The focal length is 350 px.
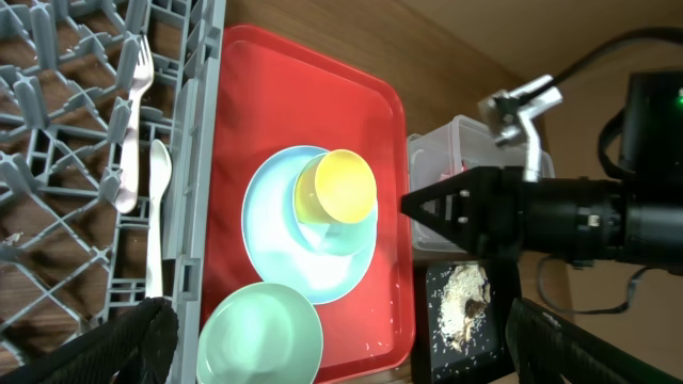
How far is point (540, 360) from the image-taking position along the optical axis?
0.080 metres

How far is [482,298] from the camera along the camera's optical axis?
604 millimetres

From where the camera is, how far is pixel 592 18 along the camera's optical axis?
675 mm

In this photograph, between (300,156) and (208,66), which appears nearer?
(208,66)

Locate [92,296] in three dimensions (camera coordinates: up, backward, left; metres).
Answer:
(-0.084, -0.280, 0.204)

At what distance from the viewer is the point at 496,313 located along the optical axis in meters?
0.625

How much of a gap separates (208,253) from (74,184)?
0.127 m

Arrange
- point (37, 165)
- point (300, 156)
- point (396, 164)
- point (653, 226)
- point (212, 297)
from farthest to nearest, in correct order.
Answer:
point (396, 164) → point (300, 156) → point (212, 297) → point (37, 165) → point (653, 226)

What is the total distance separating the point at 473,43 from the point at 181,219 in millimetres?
707

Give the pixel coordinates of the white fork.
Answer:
(134, 117)

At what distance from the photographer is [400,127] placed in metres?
0.538

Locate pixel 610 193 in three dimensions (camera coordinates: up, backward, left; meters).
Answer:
(0.000, -0.219, -0.172)

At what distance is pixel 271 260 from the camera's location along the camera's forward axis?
0.382 metres

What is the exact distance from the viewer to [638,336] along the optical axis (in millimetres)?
727

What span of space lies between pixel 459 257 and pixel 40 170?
55.9 cm

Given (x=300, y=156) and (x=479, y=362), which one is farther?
(x=479, y=362)

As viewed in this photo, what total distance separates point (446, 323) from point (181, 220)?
0.432m

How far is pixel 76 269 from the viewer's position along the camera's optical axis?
27.7cm
